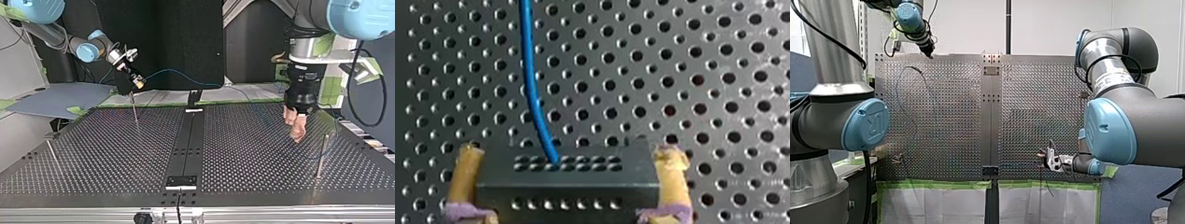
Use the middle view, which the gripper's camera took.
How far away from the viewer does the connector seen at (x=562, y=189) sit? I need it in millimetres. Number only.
119
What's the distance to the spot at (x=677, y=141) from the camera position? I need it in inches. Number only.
13.8
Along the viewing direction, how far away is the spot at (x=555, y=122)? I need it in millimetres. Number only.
361
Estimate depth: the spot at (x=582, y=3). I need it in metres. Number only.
0.372
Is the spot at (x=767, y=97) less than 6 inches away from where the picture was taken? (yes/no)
No.
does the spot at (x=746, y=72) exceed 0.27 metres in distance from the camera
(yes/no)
Yes.
